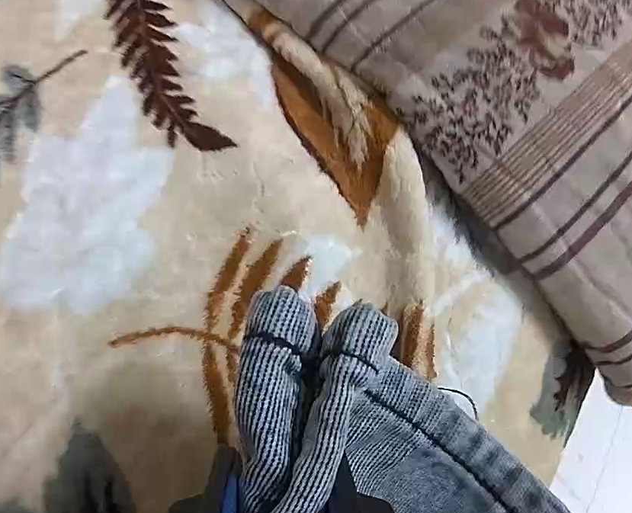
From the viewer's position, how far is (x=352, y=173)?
0.275m

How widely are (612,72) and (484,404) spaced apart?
0.230 m

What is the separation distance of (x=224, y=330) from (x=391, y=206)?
4.68 inches

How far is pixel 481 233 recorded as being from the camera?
29.0cm

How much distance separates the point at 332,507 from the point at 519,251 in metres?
0.230

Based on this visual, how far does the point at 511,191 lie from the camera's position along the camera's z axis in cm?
26.1

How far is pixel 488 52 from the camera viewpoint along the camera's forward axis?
0.842 ft

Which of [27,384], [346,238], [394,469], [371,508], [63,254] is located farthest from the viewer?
[346,238]

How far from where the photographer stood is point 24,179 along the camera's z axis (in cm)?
20.6

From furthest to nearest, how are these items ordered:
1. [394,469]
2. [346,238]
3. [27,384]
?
[346,238] → [27,384] → [394,469]

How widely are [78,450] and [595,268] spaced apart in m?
0.292

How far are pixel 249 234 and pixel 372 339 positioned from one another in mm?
131

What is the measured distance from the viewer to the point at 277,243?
0.766ft

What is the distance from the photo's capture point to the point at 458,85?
261 millimetres

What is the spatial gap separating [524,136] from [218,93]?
181 millimetres

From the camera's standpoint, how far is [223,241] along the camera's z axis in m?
0.226

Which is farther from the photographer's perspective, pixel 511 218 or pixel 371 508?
pixel 511 218

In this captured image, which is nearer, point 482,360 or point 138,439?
point 138,439

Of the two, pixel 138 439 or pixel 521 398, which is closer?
pixel 138 439

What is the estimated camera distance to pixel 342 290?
23.5cm

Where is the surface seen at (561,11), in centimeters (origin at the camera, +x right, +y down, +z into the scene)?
(16.1, -16.8, 24.9)

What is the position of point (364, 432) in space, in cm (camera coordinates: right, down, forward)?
(1.4, 4.9, 12.6)

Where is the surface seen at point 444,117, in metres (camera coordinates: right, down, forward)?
(0.076, -0.083, 0.263)
